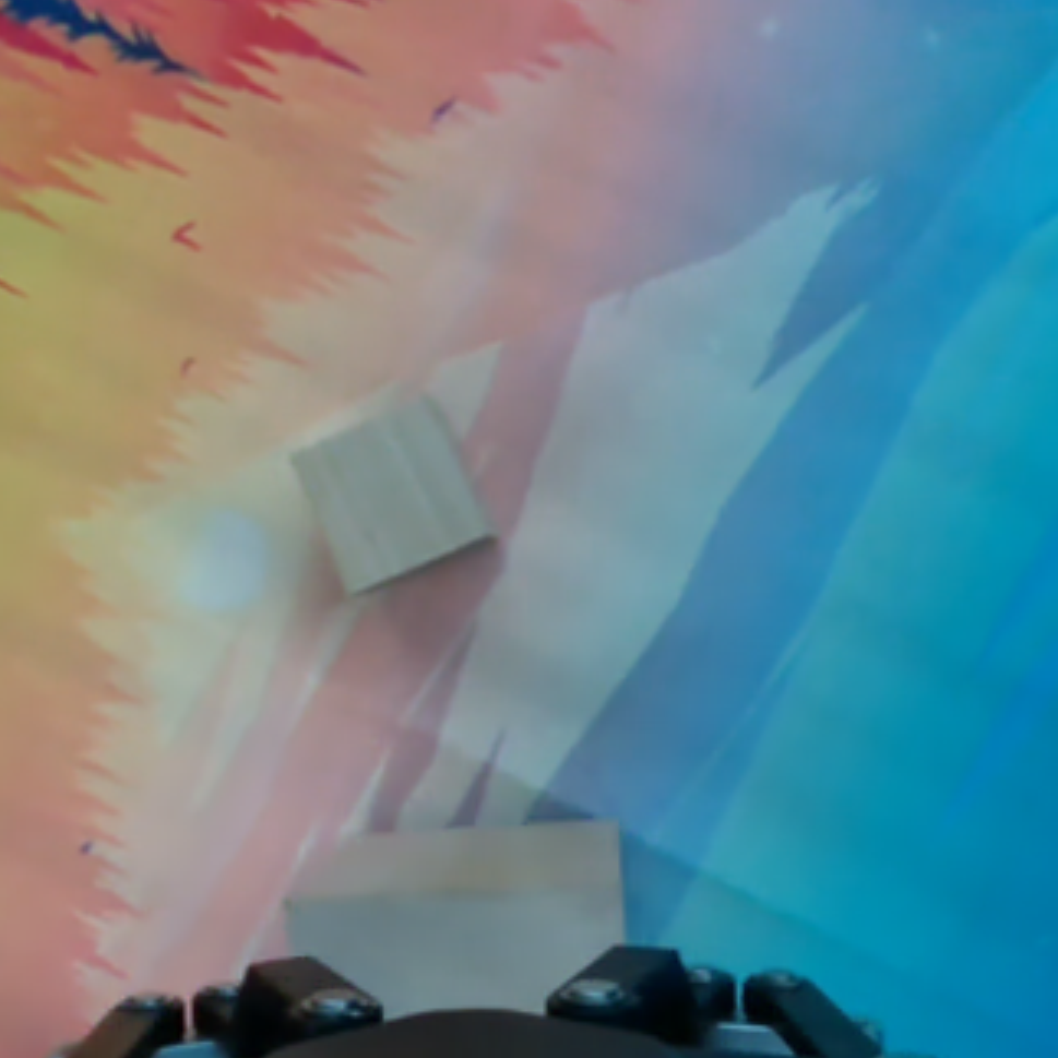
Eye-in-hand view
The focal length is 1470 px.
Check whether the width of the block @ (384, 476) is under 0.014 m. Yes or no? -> no
